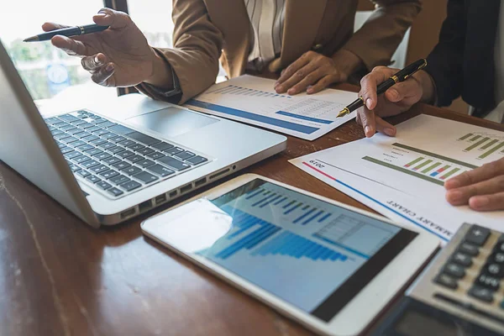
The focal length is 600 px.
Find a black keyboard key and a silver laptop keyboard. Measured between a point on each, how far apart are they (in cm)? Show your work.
Black keyboard key: pixel (144, 139), depth: about 70.6 cm
Silver laptop keyboard: pixel (116, 153), depth: about 66.8 cm
Difference in the image plane: about 3.0 cm
Depth difference = 70.6 - 66.8 = 3.8 cm
Distance = sqrt(difference in the image plane^2 + depth difference^2) = sqrt(3.0^2 + 3.8^2) = 4.8 cm
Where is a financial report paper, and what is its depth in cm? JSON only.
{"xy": [412, 172], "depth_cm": 63.9}
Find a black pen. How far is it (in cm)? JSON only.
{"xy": [386, 85], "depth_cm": 76.7}
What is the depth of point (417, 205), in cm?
58.1
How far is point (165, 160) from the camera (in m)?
0.645
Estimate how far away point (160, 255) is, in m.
0.541
